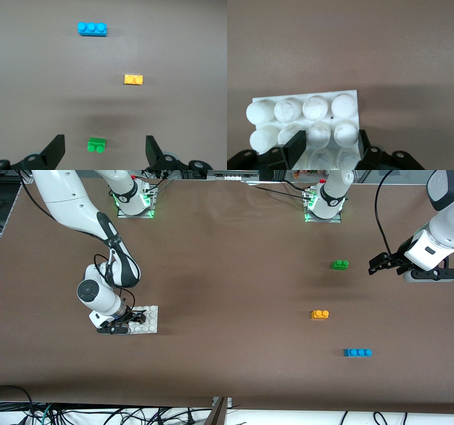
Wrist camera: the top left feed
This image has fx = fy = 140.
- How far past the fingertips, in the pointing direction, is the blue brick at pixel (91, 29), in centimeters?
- 30.7 cm
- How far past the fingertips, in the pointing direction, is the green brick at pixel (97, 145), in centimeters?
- 32.2 cm
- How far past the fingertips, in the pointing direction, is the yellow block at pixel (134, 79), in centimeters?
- 31.7 cm
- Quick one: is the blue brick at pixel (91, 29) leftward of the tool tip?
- Yes
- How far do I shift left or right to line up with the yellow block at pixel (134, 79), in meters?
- 0.079 m right
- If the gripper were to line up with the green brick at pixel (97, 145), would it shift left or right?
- Left
